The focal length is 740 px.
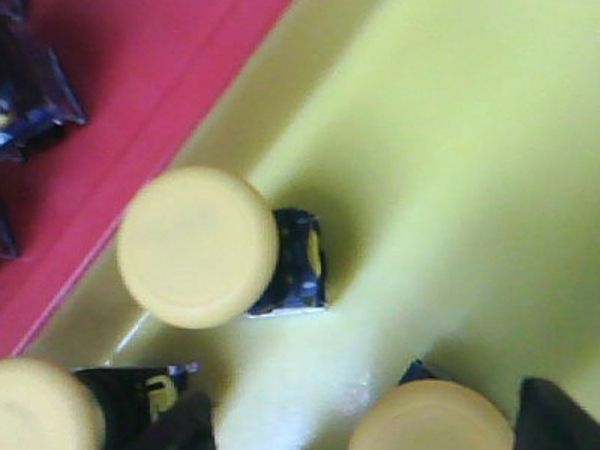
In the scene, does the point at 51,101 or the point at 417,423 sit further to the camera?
the point at 51,101

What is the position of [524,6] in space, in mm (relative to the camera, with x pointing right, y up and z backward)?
(74, 72, -241)

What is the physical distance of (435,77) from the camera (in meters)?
0.245

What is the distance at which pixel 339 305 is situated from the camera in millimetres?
243

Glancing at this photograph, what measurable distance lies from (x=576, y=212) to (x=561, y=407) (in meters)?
0.142

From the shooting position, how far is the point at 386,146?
0.808 feet

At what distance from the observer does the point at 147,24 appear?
269mm

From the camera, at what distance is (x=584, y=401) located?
8.70 inches

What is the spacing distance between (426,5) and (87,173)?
0.131 m

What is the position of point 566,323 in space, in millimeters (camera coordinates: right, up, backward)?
(83, -31, -225)

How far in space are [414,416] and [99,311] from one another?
12.5cm

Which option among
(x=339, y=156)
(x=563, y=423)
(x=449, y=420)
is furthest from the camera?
(x=339, y=156)

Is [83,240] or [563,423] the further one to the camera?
[83,240]

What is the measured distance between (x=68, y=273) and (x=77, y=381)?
0.178 feet

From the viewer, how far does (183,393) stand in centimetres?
23.2

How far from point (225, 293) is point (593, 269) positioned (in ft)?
0.398

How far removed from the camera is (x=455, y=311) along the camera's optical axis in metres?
0.234

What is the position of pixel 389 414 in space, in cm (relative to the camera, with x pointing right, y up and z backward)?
(2.0, -4.3, -16.5)

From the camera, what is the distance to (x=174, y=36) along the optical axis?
0.266 meters

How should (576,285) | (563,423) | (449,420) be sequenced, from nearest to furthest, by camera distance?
1. (563,423)
2. (449,420)
3. (576,285)

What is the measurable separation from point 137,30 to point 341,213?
99mm

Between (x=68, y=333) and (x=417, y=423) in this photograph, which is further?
(x=68, y=333)

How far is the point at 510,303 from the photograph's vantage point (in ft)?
0.755
